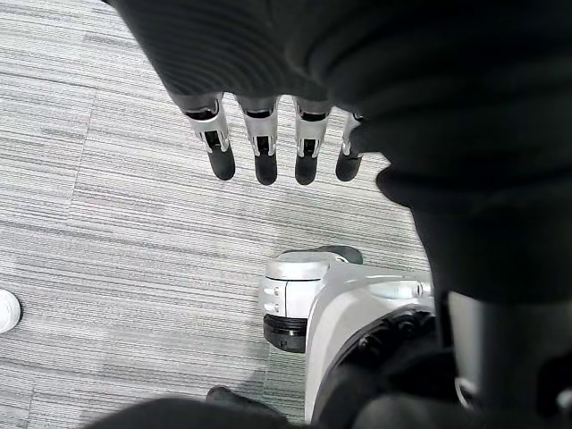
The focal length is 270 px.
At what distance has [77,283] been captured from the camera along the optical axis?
0.570 metres

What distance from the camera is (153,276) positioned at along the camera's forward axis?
584mm

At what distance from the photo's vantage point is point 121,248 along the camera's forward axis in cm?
58.1

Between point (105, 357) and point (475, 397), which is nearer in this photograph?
point (475, 397)

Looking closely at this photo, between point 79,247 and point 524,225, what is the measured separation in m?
0.724

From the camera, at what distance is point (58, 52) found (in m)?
0.596

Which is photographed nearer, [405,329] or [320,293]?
[405,329]

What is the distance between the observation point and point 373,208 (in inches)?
25.01

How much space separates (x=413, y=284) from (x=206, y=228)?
0.488 metres

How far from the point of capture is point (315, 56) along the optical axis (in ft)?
0.231

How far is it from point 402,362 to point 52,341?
2.393 ft

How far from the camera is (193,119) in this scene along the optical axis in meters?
0.149

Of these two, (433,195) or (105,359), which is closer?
(433,195)

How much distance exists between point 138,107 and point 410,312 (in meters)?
0.685

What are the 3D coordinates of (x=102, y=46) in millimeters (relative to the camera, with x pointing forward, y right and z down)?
(604, -431, -399)

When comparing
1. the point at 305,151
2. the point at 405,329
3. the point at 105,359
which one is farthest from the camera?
the point at 105,359

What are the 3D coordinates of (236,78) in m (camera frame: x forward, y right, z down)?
(0.095, -0.020, -0.051)

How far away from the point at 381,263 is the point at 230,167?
516 millimetres

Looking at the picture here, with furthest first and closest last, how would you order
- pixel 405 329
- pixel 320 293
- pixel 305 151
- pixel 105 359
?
1. pixel 105 359
2. pixel 320 293
3. pixel 305 151
4. pixel 405 329

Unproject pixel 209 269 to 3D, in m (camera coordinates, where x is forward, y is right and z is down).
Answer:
(0.595, -0.185, 0.103)

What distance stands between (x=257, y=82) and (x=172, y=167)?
0.569 m

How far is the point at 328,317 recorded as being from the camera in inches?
8.14

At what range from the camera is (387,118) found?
0.226ft
